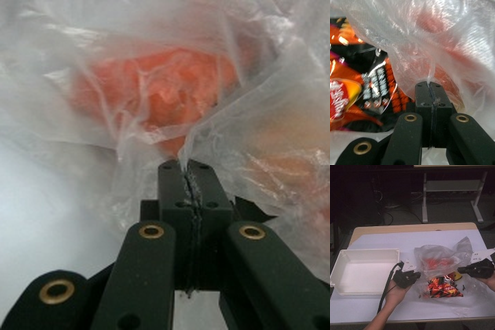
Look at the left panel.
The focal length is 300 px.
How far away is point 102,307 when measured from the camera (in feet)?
0.166

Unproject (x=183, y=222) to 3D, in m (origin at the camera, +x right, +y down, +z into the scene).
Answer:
(0.005, 0.015, 0.080)

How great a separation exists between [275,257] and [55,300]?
0.045 metres

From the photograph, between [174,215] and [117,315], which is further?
[174,215]

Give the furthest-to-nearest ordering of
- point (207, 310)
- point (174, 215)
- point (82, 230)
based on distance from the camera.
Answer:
point (82, 230), point (207, 310), point (174, 215)

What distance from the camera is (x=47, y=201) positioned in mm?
183

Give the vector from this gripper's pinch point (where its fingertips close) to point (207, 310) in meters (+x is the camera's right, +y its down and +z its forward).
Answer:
(0.014, 0.065, 0.034)

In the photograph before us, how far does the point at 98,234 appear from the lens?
0.173m

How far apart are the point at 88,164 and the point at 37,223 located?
4.6cm

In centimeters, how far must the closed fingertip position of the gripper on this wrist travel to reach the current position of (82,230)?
8.7

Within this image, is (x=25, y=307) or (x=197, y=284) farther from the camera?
(x=197, y=284)

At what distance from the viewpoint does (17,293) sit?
0.154 m

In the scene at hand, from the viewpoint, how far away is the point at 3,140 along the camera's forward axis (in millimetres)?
206

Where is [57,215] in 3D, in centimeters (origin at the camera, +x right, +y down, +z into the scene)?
(-6.5, 3.0, 17.8)

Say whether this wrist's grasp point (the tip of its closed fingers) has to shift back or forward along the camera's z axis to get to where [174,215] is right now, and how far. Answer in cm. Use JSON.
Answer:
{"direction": "back", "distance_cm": 3.4}

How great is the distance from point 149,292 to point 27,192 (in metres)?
0.157

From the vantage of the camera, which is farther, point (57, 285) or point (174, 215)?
point (174, 215)

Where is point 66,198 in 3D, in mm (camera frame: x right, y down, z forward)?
(-61, 21, 184)

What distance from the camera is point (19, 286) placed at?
0.155 metres

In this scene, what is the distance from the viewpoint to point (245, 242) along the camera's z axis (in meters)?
0.069

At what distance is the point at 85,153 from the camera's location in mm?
181

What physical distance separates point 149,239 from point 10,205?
144mm

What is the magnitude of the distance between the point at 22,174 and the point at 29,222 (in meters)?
0.035

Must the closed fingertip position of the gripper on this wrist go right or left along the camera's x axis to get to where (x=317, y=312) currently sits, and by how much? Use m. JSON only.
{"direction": "right", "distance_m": 0.018}

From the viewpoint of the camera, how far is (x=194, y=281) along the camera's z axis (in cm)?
8.1

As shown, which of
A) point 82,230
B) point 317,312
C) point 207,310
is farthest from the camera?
point 82,230
